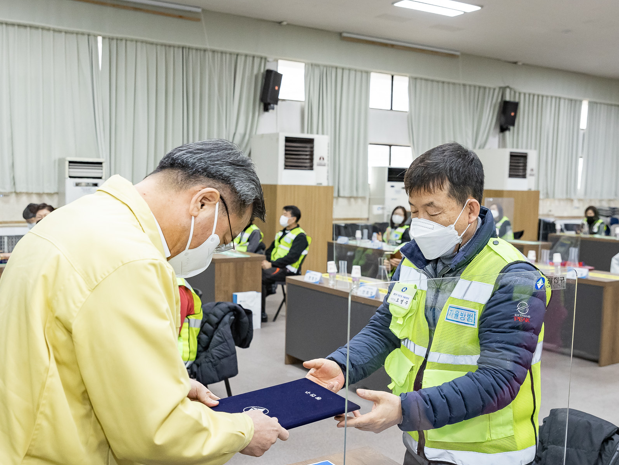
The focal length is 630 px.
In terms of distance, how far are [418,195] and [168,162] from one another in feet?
2.22

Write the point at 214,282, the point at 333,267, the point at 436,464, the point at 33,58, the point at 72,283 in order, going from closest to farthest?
the point at 72,283, the point at 436,464, the point at 333,267, the point at 214,282, the point at 33,58

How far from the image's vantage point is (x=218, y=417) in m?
1.11

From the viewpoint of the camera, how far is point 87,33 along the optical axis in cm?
842

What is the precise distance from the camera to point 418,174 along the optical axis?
162 cm

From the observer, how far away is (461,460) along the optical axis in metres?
1.40

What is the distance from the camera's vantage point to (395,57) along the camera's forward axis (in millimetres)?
11133

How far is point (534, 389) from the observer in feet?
4.24

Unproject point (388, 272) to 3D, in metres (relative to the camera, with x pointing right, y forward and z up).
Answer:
(0.55, 4.39, -0.28)

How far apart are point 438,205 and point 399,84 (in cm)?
1033

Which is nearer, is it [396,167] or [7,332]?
[7,332]

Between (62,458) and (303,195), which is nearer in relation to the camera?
(62,458)

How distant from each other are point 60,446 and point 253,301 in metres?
5.25

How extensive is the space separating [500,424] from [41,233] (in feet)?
3.30

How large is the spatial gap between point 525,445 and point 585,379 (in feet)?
13.3

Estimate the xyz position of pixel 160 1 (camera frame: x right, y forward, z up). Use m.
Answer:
(-2.09, 8.83, 3.22)

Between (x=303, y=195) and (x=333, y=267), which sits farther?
(x=303, y=195)

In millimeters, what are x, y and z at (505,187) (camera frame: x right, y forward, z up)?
(3572, 11604, 818)

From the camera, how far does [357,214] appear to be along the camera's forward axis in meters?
11.0

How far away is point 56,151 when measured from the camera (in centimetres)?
833

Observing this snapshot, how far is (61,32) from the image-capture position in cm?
830

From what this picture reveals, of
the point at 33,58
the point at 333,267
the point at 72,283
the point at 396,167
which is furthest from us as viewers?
the point at 396,167

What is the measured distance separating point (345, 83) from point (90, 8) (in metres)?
4.18
